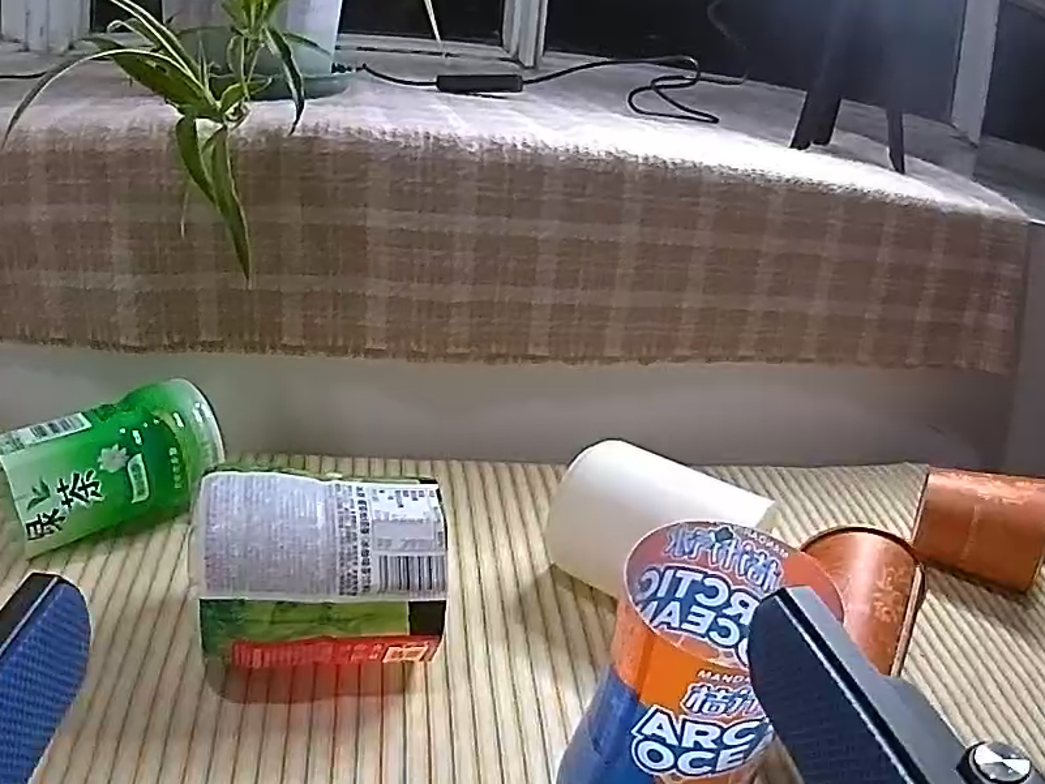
Moving the orange patterned cup at (866, 594) horizontally to reach the green cup at (110, 476): right or left?
1) right 2) left
=> 2) left
Which way, up or down in the image, would the green cup at (110, 476) have to slide to end up at the orange patterned cup at (866, 594)?
1) down 2) up
=> 1) down
Does the green cup at (110, 476) span more than 0.03 m in width?
1) Yes 2) No
=> 1) Yes
